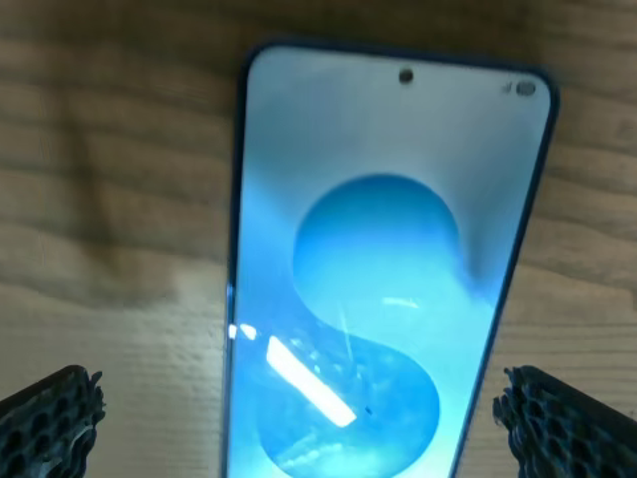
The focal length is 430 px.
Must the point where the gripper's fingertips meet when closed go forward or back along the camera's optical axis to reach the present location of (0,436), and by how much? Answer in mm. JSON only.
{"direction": "back", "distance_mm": 27}

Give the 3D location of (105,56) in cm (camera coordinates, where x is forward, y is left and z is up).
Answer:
(9.9, 5.0, 4.3)

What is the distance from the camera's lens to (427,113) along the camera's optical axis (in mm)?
103

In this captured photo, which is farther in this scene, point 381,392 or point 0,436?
point 381,392

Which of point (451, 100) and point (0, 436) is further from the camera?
point (451, 100)

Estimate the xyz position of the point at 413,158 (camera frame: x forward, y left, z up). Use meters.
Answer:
(0.106, -0.023, 0.019)

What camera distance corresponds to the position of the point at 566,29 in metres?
0.108

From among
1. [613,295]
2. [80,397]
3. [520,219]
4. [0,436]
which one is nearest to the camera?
[0,436]

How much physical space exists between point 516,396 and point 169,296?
90mm

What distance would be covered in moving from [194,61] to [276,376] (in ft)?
0.285

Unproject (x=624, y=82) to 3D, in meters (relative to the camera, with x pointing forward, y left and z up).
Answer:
(0.114, -0.079, 0.040)

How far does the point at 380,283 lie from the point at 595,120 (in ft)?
0.233

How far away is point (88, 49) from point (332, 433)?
0.407 feet

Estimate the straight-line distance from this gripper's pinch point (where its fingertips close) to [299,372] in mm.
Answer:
29

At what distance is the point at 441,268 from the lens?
0.380 feet

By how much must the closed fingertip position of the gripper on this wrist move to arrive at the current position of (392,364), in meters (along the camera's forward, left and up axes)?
(0.030, -0.027, -0.002)

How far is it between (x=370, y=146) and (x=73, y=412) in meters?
0.089

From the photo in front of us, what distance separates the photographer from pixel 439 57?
0.102 metres

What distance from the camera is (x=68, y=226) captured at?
11.1cm

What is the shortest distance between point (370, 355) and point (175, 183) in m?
0.071

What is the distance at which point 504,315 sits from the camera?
0.134 m

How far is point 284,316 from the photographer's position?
0.386 ft

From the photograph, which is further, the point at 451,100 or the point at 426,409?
the point at 426,409

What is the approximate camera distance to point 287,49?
0.096 metres

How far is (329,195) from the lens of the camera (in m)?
0.107

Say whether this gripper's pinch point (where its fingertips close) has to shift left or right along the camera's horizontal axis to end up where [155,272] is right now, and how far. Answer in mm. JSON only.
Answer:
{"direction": "left", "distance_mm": 39}

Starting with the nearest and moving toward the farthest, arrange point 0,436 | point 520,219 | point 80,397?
1. point 0,436
2. point 80,397
3. point 520,219
